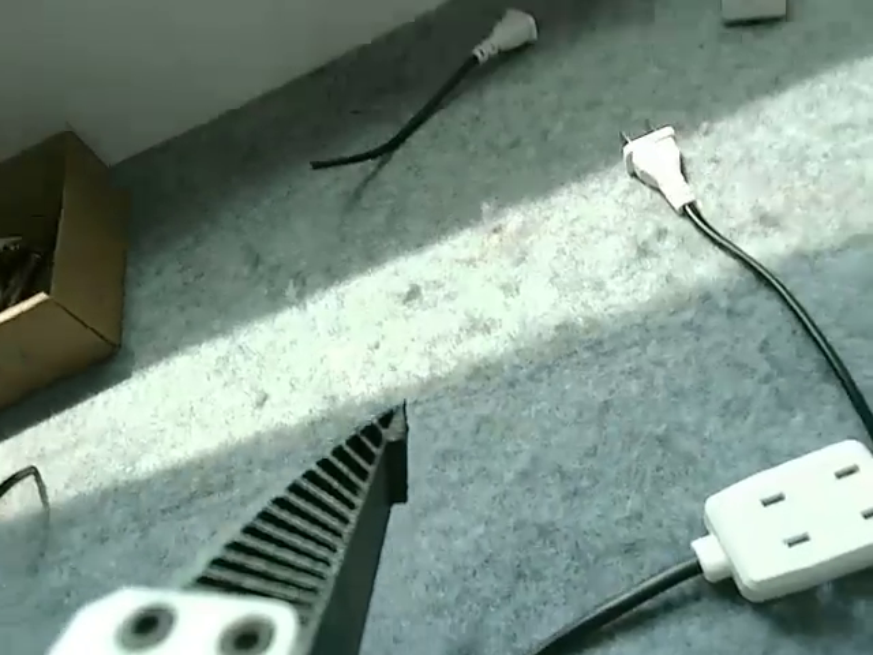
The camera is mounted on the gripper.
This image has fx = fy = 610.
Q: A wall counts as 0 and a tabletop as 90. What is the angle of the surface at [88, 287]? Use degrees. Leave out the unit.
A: 1
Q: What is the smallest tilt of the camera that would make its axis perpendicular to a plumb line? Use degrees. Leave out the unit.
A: 52
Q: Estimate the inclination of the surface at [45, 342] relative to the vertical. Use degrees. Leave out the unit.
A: 2
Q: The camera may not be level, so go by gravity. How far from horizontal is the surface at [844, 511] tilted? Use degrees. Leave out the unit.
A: 6
